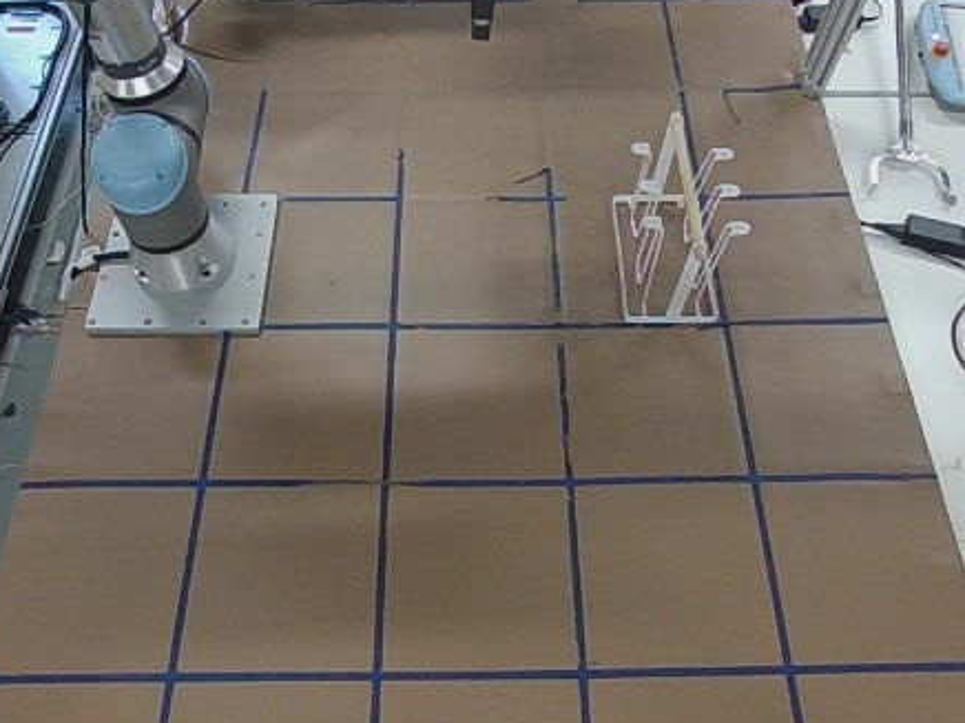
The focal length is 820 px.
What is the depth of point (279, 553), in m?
1.016
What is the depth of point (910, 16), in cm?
158.2
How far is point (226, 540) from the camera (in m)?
1.027
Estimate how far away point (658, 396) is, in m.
1.120
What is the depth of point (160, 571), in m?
1.005
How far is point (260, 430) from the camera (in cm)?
109.9
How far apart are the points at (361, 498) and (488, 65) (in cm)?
82.9
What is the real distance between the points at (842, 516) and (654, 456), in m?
0.242
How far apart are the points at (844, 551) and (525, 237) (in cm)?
62.2
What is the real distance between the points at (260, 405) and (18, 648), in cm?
40.2
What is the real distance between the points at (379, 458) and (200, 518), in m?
0.238
